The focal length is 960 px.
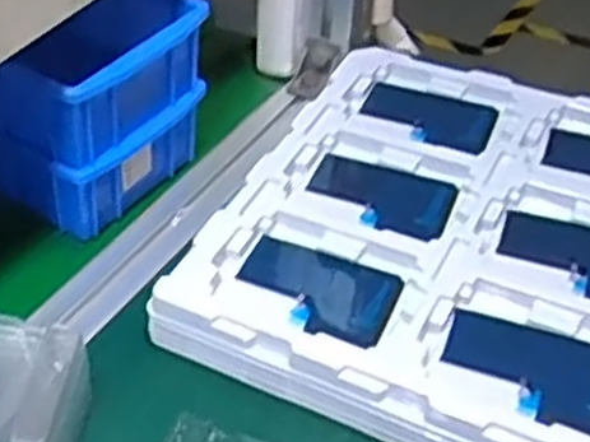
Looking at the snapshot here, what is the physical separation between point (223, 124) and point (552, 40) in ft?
5.061

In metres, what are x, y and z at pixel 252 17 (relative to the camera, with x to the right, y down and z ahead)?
(-0.035, -0.164, 0.787)

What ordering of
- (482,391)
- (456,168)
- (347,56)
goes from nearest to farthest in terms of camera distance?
(482,391), (456,168), (347,56)

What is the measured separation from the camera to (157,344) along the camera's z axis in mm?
558

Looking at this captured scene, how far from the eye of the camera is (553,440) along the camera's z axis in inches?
19.18

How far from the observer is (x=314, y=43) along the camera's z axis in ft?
2.521

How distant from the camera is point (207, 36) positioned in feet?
2.739

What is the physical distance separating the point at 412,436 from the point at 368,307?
75mm

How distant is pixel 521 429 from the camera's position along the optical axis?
49.1 centimetres

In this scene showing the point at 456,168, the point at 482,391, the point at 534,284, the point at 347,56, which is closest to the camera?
the point at 482,391

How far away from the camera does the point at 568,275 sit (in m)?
0.585

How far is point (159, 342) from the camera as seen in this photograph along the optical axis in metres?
0.553

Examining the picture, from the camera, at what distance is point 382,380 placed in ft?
1.659

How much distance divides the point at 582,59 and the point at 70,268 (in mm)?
1706

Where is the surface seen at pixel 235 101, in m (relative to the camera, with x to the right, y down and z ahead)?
(-0.054, -0.106, 0.859)

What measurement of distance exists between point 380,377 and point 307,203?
0.151 m

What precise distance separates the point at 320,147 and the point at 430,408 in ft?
0.745

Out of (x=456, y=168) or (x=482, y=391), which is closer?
(x=482, y=391)

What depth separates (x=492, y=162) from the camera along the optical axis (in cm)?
66.0

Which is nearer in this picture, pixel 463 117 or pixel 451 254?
pixel 451 254

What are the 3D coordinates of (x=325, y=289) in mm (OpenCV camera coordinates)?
(17, 39, 558)

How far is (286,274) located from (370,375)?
9.1 cm

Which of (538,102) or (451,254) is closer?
(451,254)
